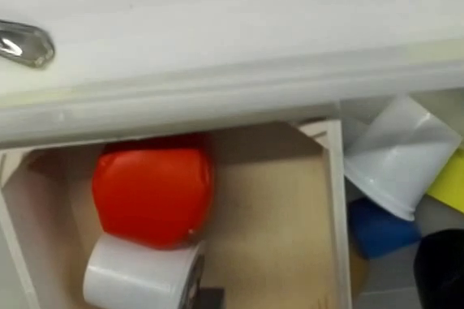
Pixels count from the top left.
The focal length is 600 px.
Determine whether the white cup at <397, 156> is narrower than 59 millimetres.
yep
What distance is the white cup-like pod at <141, 279> from the camera at? No need to be exact.
roughly 261 millimetres
